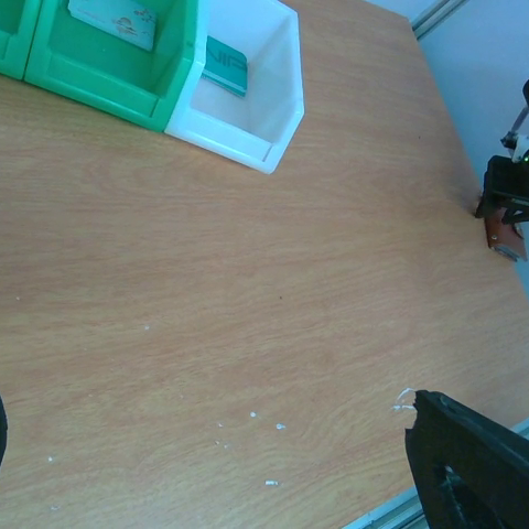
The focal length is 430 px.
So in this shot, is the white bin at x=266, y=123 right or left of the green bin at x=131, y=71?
right

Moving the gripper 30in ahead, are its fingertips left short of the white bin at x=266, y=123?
No

